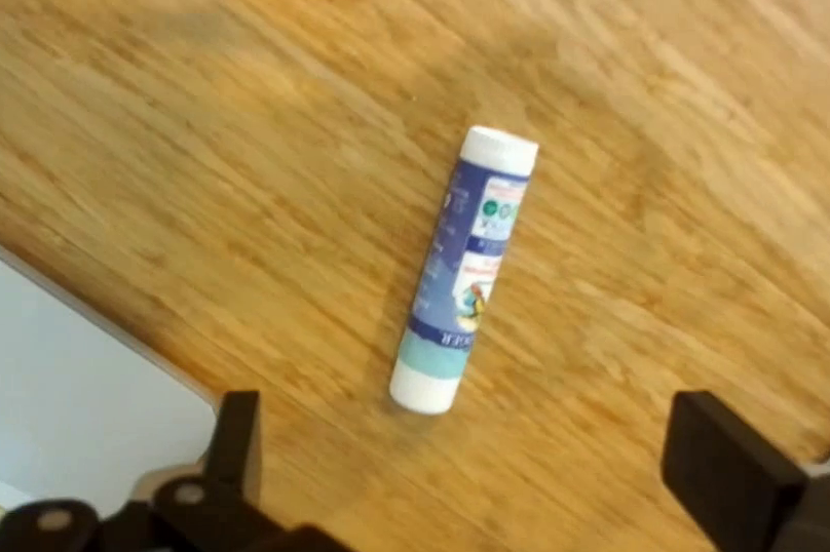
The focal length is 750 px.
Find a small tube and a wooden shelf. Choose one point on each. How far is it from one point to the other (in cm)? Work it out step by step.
Small tube: at (463, 262), depth ≈ 25.0 cm
Wooden shelf: at (636, 200), depth ≈ 24.7 cm
Offset in the image plane ≈ 6.0 cm
Depth offset = 25.0 - 24.7 = 0.3 cm
Distance = sqrt(offset in the image plane^2 + depth offset^2) = sqrt(6.0^2 + 0.3^2) = 6.0 cm
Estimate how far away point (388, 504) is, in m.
0.302
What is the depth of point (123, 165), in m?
0.270
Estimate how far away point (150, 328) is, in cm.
29.1
